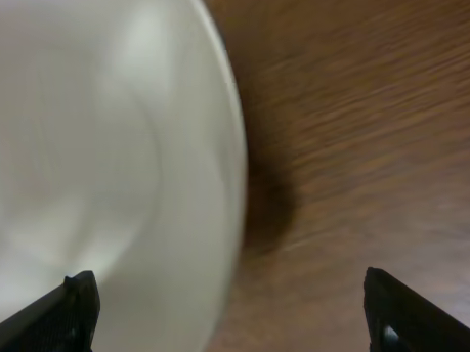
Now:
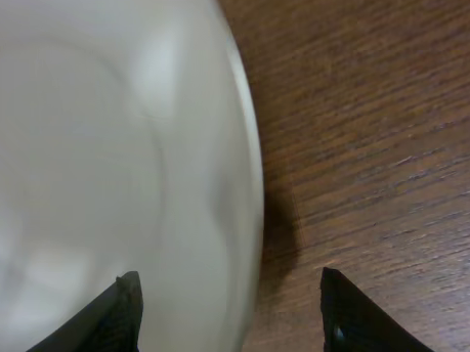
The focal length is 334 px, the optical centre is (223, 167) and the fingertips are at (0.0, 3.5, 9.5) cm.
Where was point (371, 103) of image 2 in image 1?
[338, 111]
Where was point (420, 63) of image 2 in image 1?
[376, 81]
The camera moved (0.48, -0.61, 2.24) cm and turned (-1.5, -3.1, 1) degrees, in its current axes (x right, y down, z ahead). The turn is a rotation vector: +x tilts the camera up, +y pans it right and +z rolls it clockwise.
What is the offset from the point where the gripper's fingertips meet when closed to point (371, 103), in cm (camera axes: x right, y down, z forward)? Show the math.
Same point in image 1: (338, 111)
Lens distortion: small
With the camera's turn undone = (338, 111) rotated by (1.5, 3.1, -1) degrees = (358, 99)
Parallax in x = 358 - 371 = -13 px
Pixels from centre = 358 - 223 = 135 px
Depth = (focal length × move right - pixels from centre × move ahead) / parallax = (334 × 0.48 - 135 × 2.24) / (-13) = (160.32 - 302.4) / (-13) = -142.08 / (-13) = 10.9 cm
Right of the camera = (x - centre x) × depth / focal length = (371 - 223) × 10.9 / 334 = 4.8 cm
Down from the camera = (y - centre y) × depth / focal length = (103 - 167) × 10.9 / 334 = -2.1 cm
Offset = (right, down, depth) - fingertips = (4.8, -2.1, 10.9) - (0.0, 3.5, 9.5) = (4.8, -5.6, 1.4) cm
Is that point where the fingertips would close? no
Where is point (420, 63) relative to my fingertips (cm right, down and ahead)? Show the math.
Same point in image 1: (376, 81)
Lens distortion: small
With the camera's turn undone = (376, 81) rotated by (1.5, 3.1, -1) degrees = (398, 66)
Parallax in x = 398 - 420 = -22 px
Pixels from centre = 398 - 223 = 175 px
Depth = (focal length × move right - pixels from centre × move ahead) / parallax = (334 × 0.48 - 175 × 2.24) / (-22) = (160.32 - 392) / (-22) = -231.68 / (-22) = 10.5 cm
Right of the camera = (x - centre x) × depth / focal length = (420 - 223) × 10.5 / 334 = 6.2 cm
Down from the camera = (y - centre y) × depth / focal length = (63 - 167) × 10.5 / 334 = -3.3 cm
Offset = (right, down, depth) - fingertips = (6.2, -3.3, 10.5) - (0.0, 3.5, 9.5) = (6.2, -6.8, 1.0) cm
Is that point where the fingertips would close? no
